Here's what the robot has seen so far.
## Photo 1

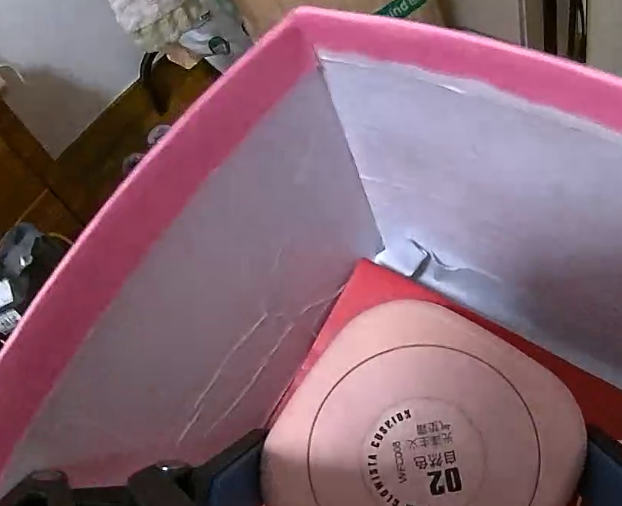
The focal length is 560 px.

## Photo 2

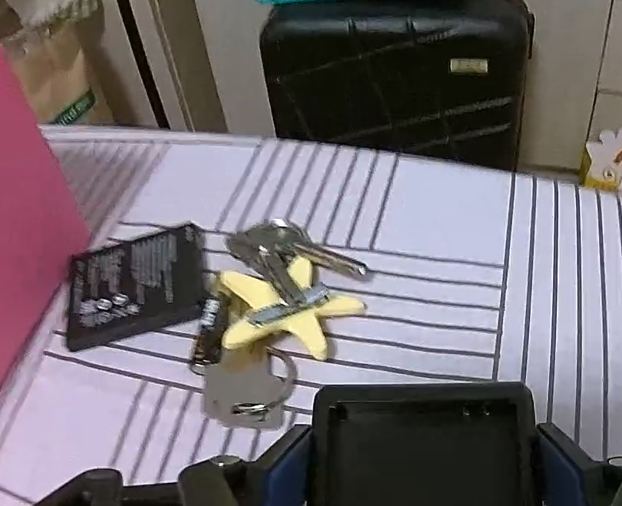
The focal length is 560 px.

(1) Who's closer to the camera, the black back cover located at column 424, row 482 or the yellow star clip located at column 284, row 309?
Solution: the black back cover
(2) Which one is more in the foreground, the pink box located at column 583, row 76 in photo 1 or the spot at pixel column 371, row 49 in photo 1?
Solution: the pink box located at column 583, row 76 in photo 1
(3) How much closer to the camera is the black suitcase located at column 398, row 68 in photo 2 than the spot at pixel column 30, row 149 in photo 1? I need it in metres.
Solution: 0.197 m
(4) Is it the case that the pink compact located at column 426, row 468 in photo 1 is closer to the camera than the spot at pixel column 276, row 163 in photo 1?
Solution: yes
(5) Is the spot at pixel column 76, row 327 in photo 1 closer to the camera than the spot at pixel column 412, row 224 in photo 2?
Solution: yes
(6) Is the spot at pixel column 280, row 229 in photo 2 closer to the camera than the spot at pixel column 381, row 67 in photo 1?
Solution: no
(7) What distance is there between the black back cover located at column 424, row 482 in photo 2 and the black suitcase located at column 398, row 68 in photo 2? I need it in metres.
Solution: 0.671 m
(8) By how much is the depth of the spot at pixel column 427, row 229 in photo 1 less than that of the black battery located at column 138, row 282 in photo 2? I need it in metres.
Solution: 0.078 m
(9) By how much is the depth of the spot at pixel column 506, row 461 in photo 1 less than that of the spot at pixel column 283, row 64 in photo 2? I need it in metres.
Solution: 0.648 m
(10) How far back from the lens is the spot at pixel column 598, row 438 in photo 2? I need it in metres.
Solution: 0.169 m
